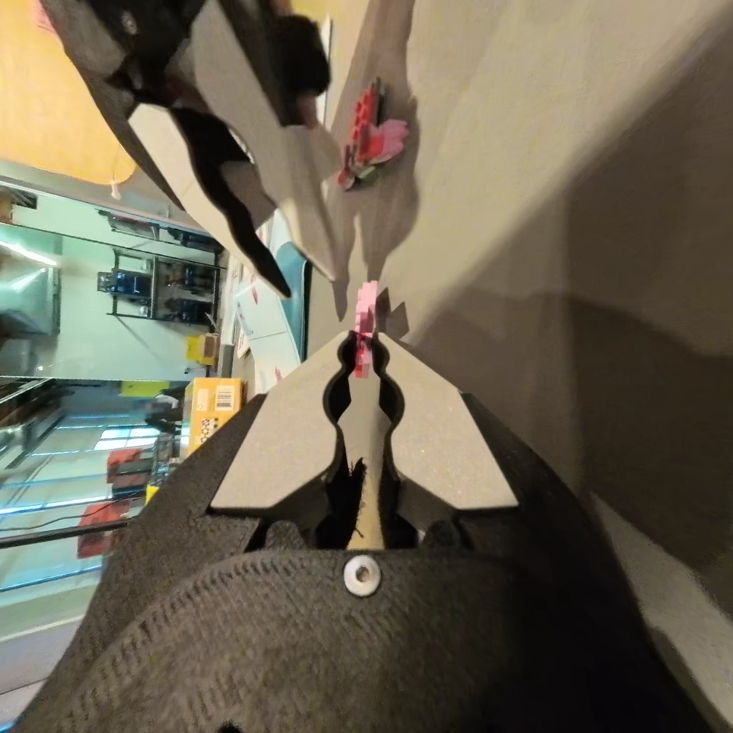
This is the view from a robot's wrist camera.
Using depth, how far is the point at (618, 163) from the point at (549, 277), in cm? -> 3.1
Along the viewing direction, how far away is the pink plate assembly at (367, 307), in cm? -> 13.3
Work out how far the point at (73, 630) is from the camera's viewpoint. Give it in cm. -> 228.1
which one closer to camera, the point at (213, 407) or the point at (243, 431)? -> point at (243, 431)
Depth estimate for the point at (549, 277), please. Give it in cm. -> 9.3
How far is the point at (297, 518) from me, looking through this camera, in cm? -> 6.6
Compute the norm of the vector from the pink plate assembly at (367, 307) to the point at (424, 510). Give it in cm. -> 8.8
